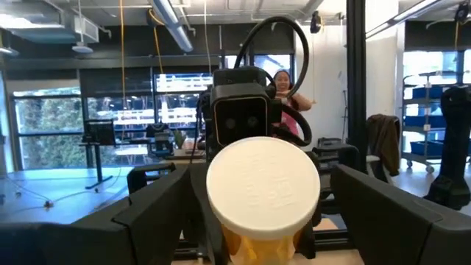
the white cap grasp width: 4 cm.
